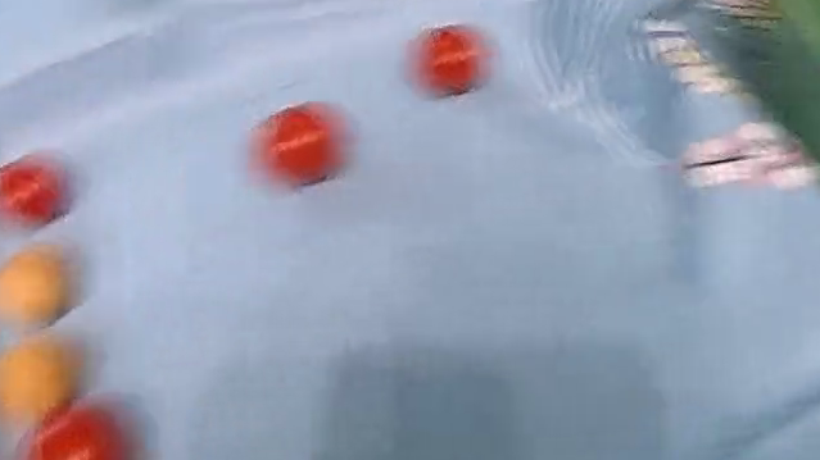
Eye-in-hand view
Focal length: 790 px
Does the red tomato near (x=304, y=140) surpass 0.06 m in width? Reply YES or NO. NO.
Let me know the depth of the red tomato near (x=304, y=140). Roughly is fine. Roughly 0.26 m.
